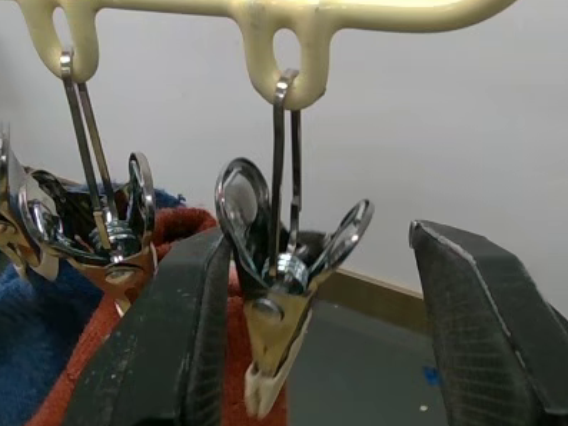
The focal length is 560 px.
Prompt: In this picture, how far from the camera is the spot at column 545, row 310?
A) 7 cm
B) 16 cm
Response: A

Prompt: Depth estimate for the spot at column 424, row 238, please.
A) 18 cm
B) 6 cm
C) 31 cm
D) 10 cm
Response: D

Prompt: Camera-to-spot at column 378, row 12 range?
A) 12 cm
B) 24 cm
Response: A

